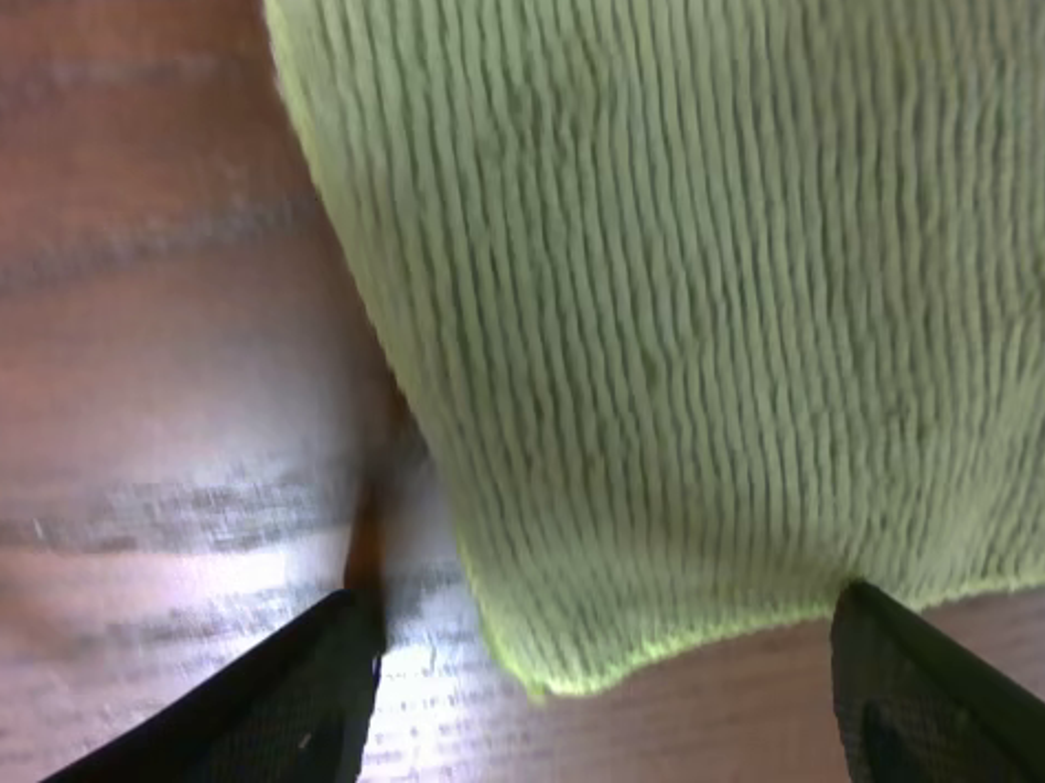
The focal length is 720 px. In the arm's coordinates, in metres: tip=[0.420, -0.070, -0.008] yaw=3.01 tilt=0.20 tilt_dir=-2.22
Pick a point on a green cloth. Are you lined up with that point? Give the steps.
Green cloth: at (825, 256)
Where the gripper would land: (589, 646)
Gap right in the picture ≈ 0.022 m
Gap up in the picture ≈ 0.052 m
Picture right, in the arm's axes = (cos(yaw), sin(yaw)) = (cos(3.01), sin(3.01)) = (-0.991, 0.131)
Picture up, in the arm's axes = (-sin(yaw), cos(yaw)) = (-0.131, -0.991)
Move = gap right × picture right + gap up × picture up = 0.022 × (-0.991, 0.131) + 0.052 × (-0.131, -0.991) = (-0.029, -0.049) m
New position = tip + move = (0.420, -0.070) + (-0.029, -0.049) = (0.391, -0.119) m
Distance to move = √((-0.029)² + (-0.049)²) = 0.057 m
Lined up (within 0.02 m)? 0.057 ≥ 0.02, so no
